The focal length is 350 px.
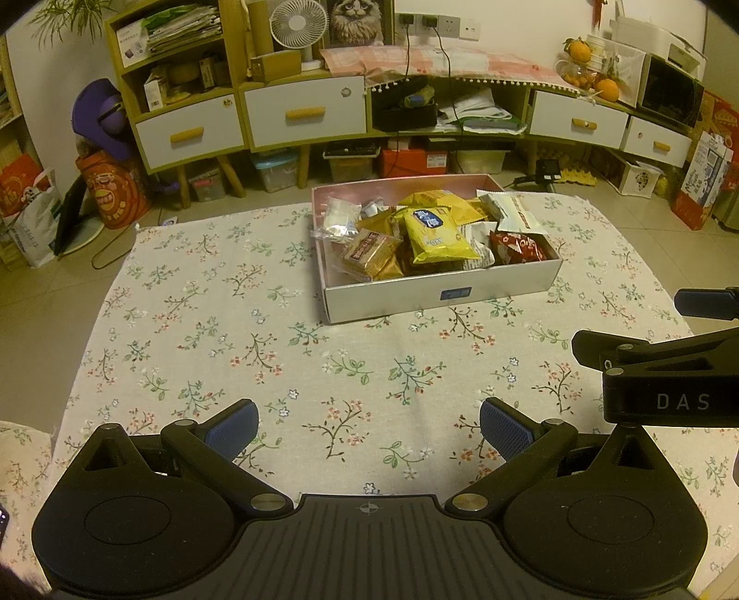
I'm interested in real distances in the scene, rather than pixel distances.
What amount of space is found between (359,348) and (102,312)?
35.8 centimetres

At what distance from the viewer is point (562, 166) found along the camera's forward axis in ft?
3.95

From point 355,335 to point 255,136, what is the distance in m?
0.93

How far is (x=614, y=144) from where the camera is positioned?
39.05 inches

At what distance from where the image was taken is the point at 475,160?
3.674 feet

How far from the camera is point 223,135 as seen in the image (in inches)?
36.09

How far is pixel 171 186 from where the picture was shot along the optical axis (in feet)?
3.41

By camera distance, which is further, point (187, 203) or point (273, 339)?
point (187, 203)

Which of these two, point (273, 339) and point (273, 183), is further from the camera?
point (273, 183)

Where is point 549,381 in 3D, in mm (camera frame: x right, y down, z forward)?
(164, 57, 284)

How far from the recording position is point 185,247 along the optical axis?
1.442ft

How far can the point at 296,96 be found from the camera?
86.3 cm

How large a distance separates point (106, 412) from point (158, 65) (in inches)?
44.69

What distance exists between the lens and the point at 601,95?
2.992ft

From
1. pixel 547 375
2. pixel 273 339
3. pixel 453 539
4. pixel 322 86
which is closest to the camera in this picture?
pixel 453 539

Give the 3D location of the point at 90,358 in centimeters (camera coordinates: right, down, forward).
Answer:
(-34.4, 4.8, 31.7)

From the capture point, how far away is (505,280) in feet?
1.08

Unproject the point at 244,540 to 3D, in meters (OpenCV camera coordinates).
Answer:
(-0.022, 0.038, 0.048)

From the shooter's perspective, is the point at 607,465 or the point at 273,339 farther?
the point at 273,339

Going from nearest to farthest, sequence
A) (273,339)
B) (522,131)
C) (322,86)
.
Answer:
(273,339) < (322,86) < (522,131)

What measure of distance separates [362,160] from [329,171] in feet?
0.53

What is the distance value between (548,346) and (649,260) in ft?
3.34

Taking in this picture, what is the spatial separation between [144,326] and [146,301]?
4.4cm
